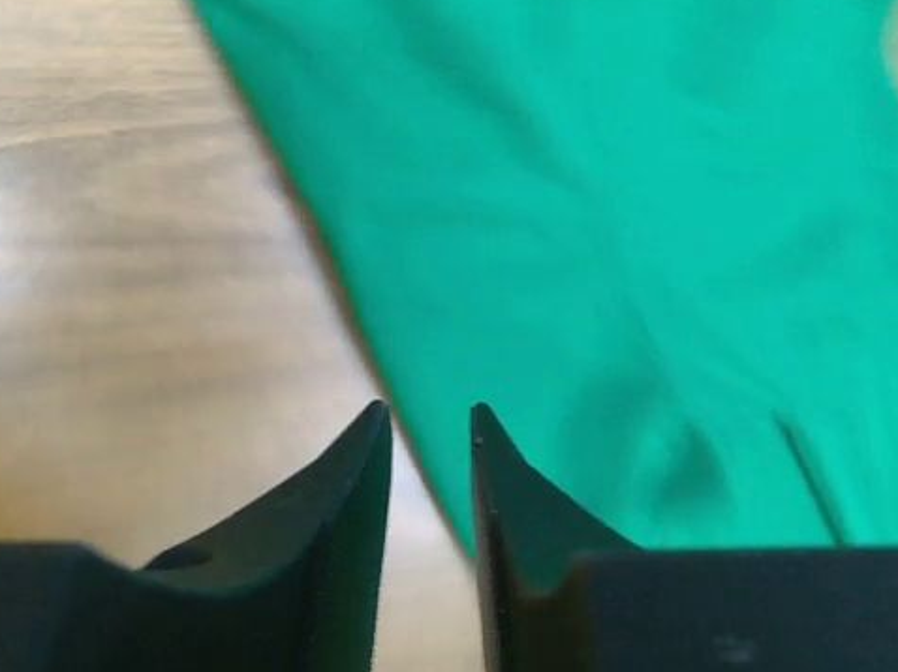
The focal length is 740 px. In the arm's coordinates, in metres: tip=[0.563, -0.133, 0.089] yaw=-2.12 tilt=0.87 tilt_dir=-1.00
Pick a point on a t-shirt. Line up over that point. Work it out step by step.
T-shirt: at (603, 149)
Going straight down, the gripper lands at: (322, 354)
Offset right in the image ≈ 0.094 m
Offset up in the image ≈ 0.061 m
Image right, in the arm's axes = (cos(yaw), sin(yaw)) = (cos(-2.12), sin(-2.12)) = (-0.522, -0.853)
Image up, in the arm's axes = (-sin(yaw), cos(yaw)) = (0.853, -0.522)
Move = offset right · image right + offset up · image up = 0.094 · (-0.522, -0.853) + 0.061 · (0.853, -0.522) = (0.003, -0.112) m
Target = tip + move = (0.563, -0.133) + (0.003, -0.112) = (0.566, -0.245) m
Length of the move = √(0.003² + (-0.112)²) = 0.112 m
Lined up to begin with (within 0.02 m)? 0.112 ≥ 0.02, so no
